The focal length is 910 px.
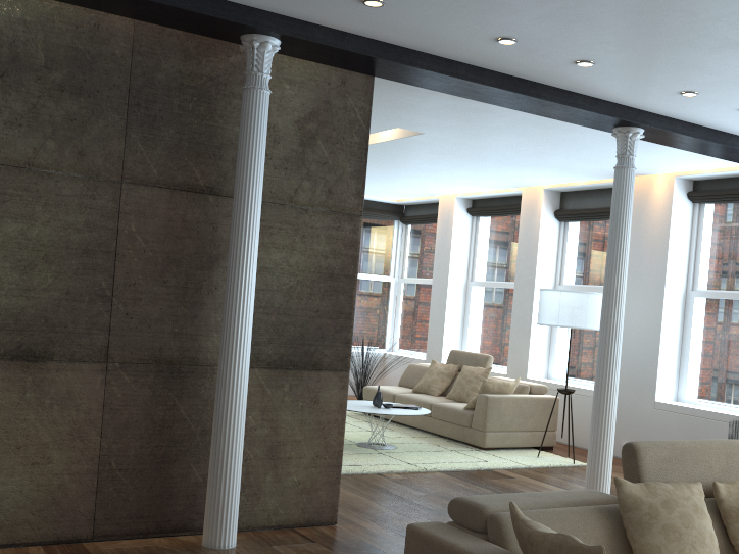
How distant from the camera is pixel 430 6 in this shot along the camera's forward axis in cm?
469

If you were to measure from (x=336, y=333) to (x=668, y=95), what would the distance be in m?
2.71

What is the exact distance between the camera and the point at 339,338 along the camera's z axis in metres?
5.78

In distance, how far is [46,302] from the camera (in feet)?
16.1

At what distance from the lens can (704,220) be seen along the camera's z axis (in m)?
9.31

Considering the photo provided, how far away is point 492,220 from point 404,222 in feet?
6.78

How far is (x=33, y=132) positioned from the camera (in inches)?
191

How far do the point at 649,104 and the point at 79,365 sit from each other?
414 centimetres

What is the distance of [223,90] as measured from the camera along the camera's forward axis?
537 centimetres

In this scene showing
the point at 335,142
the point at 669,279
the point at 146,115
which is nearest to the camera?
the point at 146,115

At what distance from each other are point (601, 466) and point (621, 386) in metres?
3.22

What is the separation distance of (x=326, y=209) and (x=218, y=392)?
136 cm

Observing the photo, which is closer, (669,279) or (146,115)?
(146,115)

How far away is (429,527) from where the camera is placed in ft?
11.6

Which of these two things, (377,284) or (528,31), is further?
(377,284)

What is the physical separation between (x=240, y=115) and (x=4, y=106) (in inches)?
50.8

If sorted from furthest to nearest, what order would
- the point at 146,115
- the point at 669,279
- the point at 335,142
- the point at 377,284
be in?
the point at 377,284, the point at 669,279, the point at 335,142, the point at 146,115

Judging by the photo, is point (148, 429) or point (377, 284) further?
point (377, 284)

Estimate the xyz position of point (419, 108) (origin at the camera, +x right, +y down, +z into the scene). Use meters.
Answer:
(0.39, -1.32, 7.14)

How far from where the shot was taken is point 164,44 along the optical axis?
17.0ft

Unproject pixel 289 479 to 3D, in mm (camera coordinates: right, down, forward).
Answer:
(-499, 1262, 5628)

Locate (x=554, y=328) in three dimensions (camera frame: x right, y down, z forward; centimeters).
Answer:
(229, 63, 1108)

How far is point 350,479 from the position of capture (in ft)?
24.1
